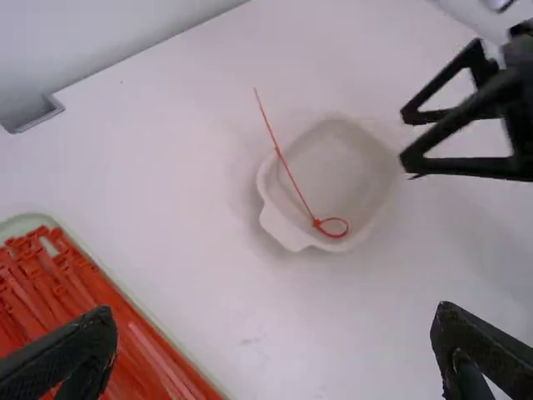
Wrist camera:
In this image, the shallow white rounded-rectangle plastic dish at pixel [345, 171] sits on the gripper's right.
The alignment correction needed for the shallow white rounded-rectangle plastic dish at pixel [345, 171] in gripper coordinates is 97 mm right and 84 mm down.
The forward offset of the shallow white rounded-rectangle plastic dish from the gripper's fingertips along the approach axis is 348 mm.
